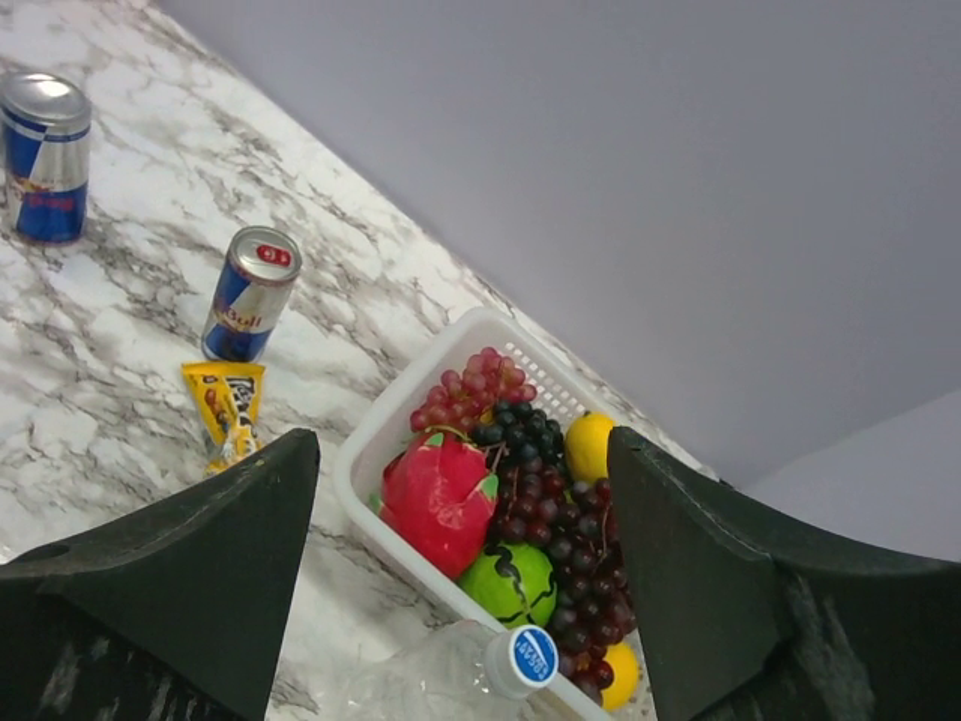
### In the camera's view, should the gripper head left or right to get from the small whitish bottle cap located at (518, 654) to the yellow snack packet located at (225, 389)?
left

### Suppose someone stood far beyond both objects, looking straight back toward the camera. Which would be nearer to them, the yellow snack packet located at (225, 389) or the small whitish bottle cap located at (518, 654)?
the yellow snack packet

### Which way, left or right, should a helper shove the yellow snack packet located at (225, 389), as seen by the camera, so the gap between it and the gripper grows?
left

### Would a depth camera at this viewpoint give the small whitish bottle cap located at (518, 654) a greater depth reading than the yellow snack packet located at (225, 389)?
no

